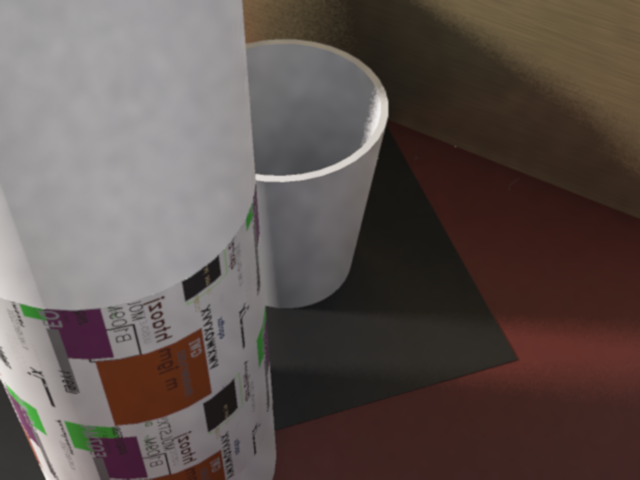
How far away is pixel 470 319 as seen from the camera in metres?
0.436

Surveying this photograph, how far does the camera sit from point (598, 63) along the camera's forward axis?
38.8 centimetres

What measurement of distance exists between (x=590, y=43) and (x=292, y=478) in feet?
0.670

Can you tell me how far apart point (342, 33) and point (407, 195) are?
0.277 feet

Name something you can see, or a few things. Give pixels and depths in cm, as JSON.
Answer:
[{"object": "cup", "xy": [307, 134], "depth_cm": 44.4}]

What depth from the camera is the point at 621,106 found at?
405mm

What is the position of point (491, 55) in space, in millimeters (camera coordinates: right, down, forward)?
(73, -79, 421)

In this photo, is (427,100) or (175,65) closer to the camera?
(175,65)

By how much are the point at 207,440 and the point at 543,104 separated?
0.218m

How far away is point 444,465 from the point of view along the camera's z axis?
390 millimetres

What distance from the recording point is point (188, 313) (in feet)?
0.861

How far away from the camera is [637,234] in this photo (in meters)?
0.469

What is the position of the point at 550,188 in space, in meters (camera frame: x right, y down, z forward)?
(0.114, -0.026, 0.489)

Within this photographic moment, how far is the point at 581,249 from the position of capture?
18.23 inches

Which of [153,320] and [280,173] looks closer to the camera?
[153,320]

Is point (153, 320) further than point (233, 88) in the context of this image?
Yes

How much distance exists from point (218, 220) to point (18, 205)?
0.052m

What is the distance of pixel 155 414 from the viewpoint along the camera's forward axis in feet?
0.944
